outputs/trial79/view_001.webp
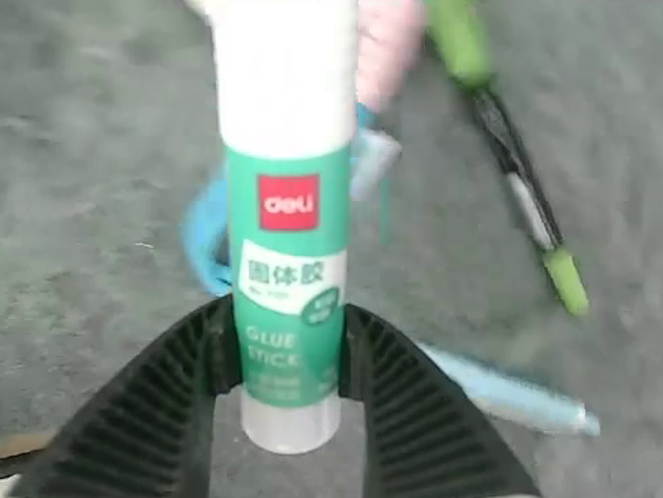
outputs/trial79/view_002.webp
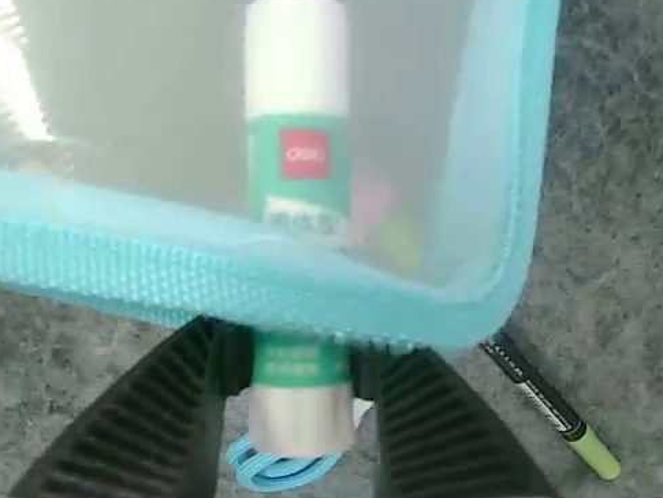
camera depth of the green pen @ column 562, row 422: 24.0 centimetres.
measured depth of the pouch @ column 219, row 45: 18.3 centimetres.
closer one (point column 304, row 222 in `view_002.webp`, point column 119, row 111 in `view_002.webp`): Point column 304, row 222 in `view_002.webp`.
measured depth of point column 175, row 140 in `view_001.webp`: 21.4 centimetres.
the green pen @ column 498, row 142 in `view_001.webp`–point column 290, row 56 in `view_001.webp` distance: 15.7 centimetres.
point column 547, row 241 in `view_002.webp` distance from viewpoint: 22.3 centimetres.
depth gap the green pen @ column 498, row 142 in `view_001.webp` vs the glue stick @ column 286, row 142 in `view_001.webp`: 13.4 centimetres.
